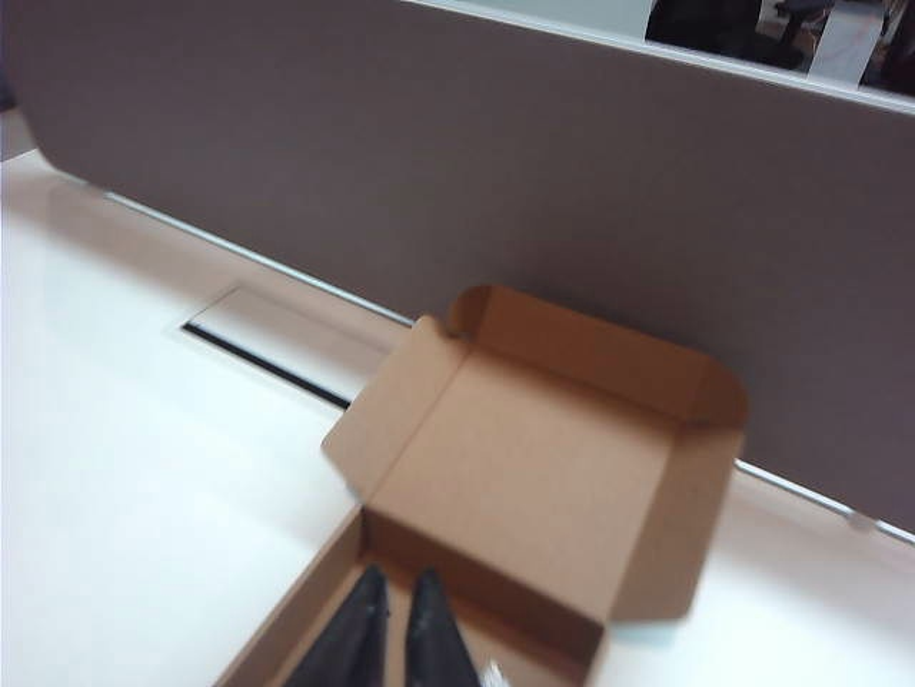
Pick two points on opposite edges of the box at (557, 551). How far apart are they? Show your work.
Actual span ≈ 25.1 cm
Edges: (348, 482), (691, 596)
Apparent span = √((691 - 348)² + (596 - 482)²) = 361 px
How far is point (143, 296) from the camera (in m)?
0.76
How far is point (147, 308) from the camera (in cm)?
74.2
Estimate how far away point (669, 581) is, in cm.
42.7
